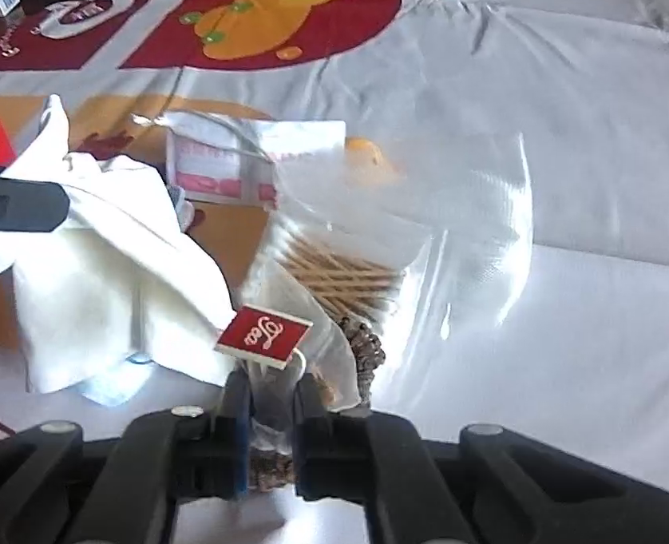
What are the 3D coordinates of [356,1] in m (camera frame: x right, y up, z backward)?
(0.023, 0.236, -0.485)

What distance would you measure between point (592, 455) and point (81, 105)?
41.2cm

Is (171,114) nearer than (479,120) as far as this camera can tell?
Yes

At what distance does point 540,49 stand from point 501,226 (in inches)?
9.26

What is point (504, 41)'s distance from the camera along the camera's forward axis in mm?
423

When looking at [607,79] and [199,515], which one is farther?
[607,79]

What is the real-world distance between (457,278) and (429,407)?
5.4 centimetres

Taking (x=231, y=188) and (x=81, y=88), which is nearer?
(x=231, y=188)

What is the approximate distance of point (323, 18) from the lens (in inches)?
18.36

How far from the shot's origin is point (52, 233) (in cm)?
19.1

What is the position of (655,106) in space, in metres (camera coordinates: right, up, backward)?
(0.226, 0.111, -0.361)

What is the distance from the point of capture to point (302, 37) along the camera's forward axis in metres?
0.45

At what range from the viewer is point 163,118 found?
0.990ft

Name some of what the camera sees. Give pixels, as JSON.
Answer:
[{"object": "clear tea sachet", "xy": [294, 326]}]

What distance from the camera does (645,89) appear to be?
0.38 meters

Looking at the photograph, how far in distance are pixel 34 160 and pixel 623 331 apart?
25.3 centimetres

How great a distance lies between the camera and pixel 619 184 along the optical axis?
1.033ft

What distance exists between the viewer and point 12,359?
0.26 meters
